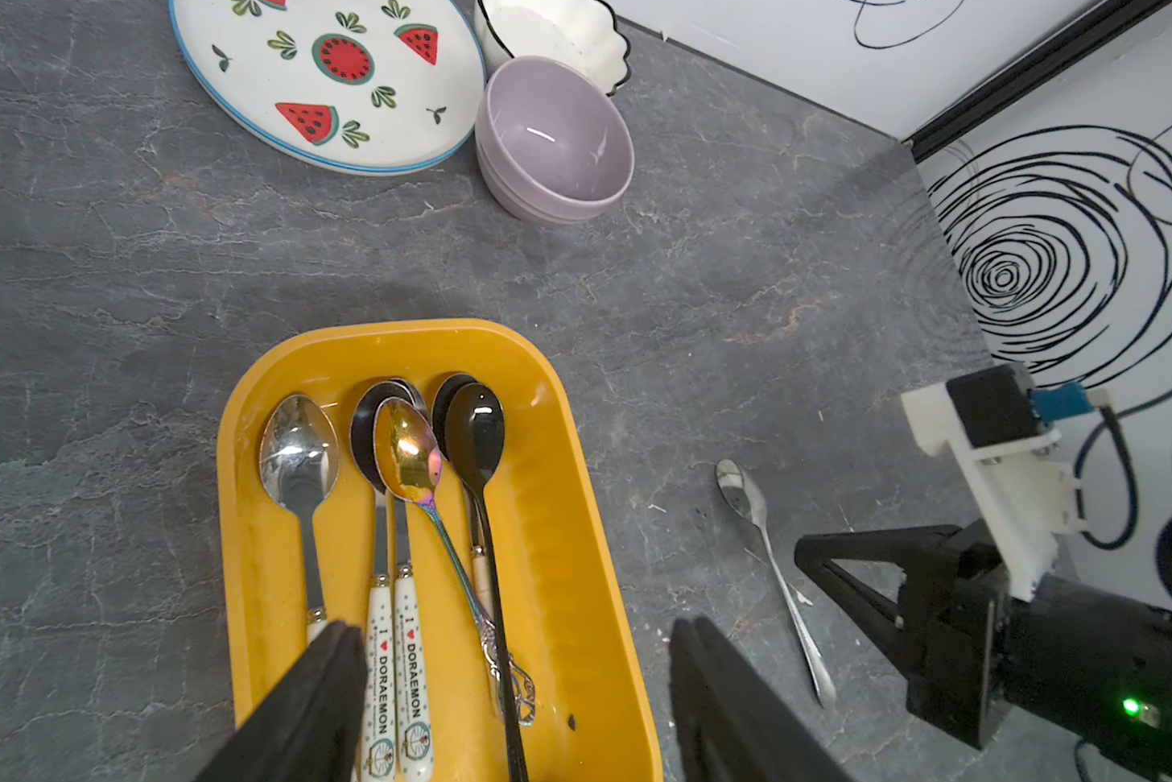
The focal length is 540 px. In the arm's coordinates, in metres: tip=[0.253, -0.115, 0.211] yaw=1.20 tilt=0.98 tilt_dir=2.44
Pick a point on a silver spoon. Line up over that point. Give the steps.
Silver spoon: at (738, 489)
Where the gripper would land: (332, 620)
Gap right in the image: about 0.283 m
Gap up in the image: about 0.079 m
Image right, in the arm's axes = (cos(yaw), sin(yaw)) = (cos(1.20), sin(1.20)) = (0.362, 0.932)
Image up, in the arm's axes = (-sin(yaw), cos(yaw)) = (-0.932, 0.362)
Move = gap right * image right + gap up * image up = 0.283 * (0.362, 0.932) + 0.079 * (-0.932, 0.362) = (0.029, 0.292) m
Goal = tip + move = (0.253, -0.115) + (0.029, 0.292) = (0.282, 0.177) m
Length of the move = sqrt(0.029^2 + 0.292^2) = 0.293 m
Lined up before the move (within 0.02 m)? 0.293 >= 0.02, so no
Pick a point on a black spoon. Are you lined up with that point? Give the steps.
Black spoon: at (469, 436)
Where the gripper would land: (332, 620)
Gap right in the image: about 0.059 m
Gap up in the image: about 0.086 m
Image right, in the arm's axes = (cos(yaw), sin(yaw)) = (cos(1.20), sin(1.20)) = (0.362, 0.932)
Image up, in the arm's axes = (-sin(yaw), cos(yaw)) = (-0.932, 0.362)
Move = gap right * image right + gap up * image up = 0.059 * (0.362, 0.932) + 0.086 * (-0.932, 0.362) = (-0.059, 0.086) m
Goal = tip + move = (0.253, -0.115) + (-0.059, 0.086) = (0.194, -0.029) m
Length of the move = sqrt((-0.059)^2 + 0.086^2) = 0.104 m
Lined up (within 0.02 m)? 0.104 >= 0.02, so no
